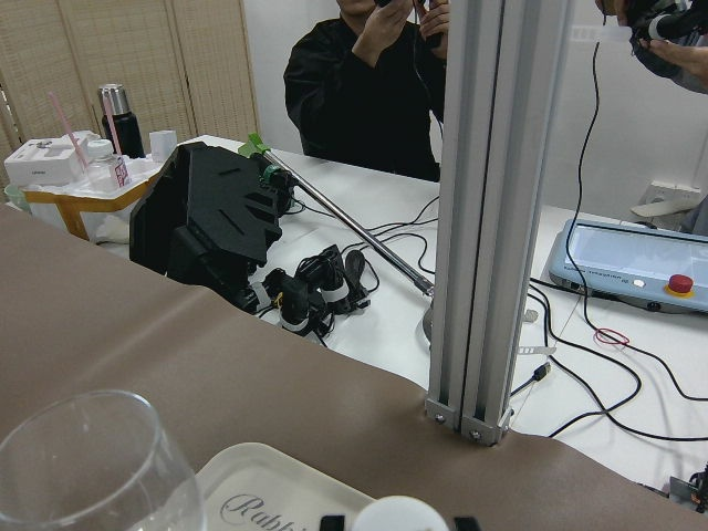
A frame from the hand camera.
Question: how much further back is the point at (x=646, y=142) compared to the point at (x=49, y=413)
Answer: 1.77 m

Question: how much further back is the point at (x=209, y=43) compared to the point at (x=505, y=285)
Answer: 1.81 m

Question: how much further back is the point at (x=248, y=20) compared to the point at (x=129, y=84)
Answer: 0.54 m

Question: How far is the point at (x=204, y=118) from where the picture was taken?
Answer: 2.24 m

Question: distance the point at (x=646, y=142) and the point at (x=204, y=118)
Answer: 1.82 m

